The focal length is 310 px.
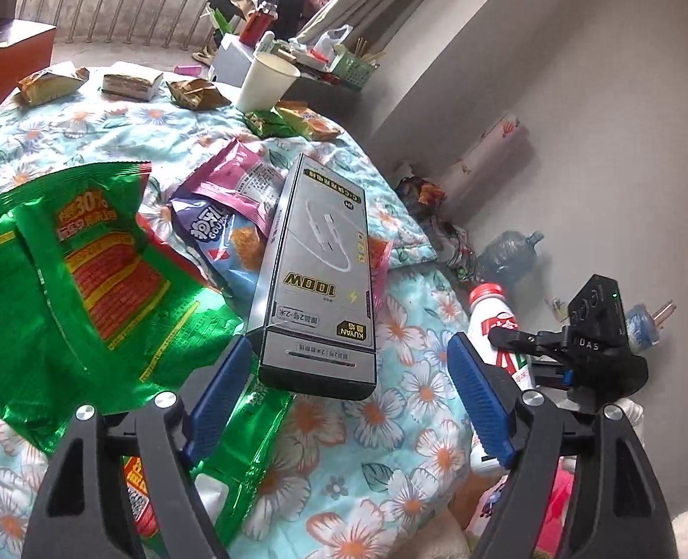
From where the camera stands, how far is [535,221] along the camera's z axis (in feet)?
4.752

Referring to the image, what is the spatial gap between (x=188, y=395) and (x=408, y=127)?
5.289 feet

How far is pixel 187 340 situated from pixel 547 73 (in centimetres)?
196.6

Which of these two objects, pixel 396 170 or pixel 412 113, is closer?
pixel 412 113

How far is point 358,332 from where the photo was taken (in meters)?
0.216

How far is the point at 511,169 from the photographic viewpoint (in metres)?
1.469

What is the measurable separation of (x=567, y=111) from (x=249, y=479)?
191.1 cm

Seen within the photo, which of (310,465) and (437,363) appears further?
(437,363)

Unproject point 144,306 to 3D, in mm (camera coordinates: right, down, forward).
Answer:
(-127, 19, 166)

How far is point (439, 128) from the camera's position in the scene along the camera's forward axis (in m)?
1.558

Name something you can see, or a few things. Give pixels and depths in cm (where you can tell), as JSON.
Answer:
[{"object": "big green snack bag", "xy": [68, 280]}, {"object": "pink-purple snack bag", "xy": [237, 177], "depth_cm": 25.2}, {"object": "floral bedspread", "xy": [398, 442], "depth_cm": 22.7}, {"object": "paper cup", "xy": [269, 82], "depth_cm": 33.7}, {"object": "grey cable box", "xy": [322, 280]}, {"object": "water jug", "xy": [508, 251]}]

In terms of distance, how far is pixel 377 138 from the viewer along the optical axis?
1379 millimetres

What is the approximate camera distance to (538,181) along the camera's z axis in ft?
4.537

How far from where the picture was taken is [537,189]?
1.397 m

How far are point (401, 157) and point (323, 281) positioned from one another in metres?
1.610

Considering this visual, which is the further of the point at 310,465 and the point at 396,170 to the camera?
the point at 396,170

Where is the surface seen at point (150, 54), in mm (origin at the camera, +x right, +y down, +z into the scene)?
(-1247, -1386, 1243)

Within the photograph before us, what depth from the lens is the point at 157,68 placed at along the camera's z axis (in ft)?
3.929
